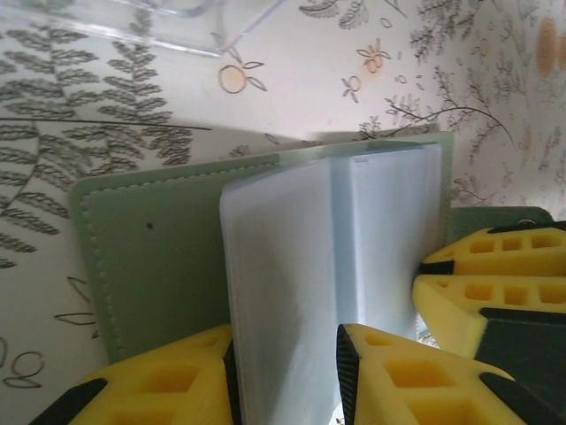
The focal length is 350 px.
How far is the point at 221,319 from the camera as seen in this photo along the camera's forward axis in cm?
10.4

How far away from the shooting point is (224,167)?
10.0cm

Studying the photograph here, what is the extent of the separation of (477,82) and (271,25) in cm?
13.8

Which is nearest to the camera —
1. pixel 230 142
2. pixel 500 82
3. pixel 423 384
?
pixel 423 384

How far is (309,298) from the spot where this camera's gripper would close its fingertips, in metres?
0.021

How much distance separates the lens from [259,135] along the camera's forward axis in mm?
107

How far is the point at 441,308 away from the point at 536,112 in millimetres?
195

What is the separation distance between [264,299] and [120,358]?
4.0cm

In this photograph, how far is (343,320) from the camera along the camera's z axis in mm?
131

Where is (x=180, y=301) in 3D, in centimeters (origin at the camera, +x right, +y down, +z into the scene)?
(-2.9, 2.4, 9.5)

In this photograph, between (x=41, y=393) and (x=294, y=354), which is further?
(x=294, y=354)

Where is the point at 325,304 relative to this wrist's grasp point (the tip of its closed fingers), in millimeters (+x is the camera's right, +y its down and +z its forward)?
(12, -2, 28)

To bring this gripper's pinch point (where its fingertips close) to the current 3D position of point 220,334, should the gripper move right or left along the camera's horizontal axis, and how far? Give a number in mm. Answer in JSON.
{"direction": "left", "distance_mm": 18}

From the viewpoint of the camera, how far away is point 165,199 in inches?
3.55

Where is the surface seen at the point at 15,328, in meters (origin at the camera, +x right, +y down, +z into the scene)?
(-0.060, 0.026, 0.075)

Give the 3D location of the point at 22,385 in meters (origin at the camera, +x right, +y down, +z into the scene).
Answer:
(-0.060, 0.039, 0.078)

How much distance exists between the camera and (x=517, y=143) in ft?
0.763

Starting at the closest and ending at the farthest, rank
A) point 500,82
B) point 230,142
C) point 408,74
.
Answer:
1. point 230,142
2. point 408,74
3. point 500,82

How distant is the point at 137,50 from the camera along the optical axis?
83mm

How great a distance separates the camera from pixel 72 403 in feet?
0.186

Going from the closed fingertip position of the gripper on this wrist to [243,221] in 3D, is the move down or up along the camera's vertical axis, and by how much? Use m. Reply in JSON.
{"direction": "up", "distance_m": 0.032}

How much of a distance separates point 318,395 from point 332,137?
9.4 cm

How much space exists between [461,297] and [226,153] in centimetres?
10.4

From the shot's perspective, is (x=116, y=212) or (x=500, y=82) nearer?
(x=116, y=212)

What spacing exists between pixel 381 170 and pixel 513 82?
0.491 ft

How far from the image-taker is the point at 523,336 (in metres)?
0.114

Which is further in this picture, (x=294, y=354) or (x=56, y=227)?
(x=294, y=354)
